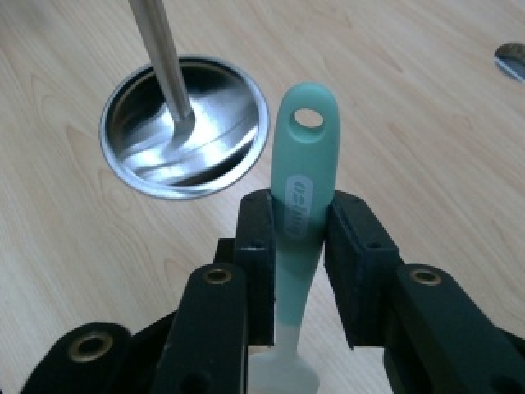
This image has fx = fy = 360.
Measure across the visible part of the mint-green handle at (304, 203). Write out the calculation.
True size ~ 1.5 cm
Endpoints: (274, 201), (327, 206)
Size in the image = sqrt((327 - 274)**2 + (206 - 201)**2) = 53 px
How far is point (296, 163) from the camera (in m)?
0.092
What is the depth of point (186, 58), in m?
0.336
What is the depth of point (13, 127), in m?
0.309
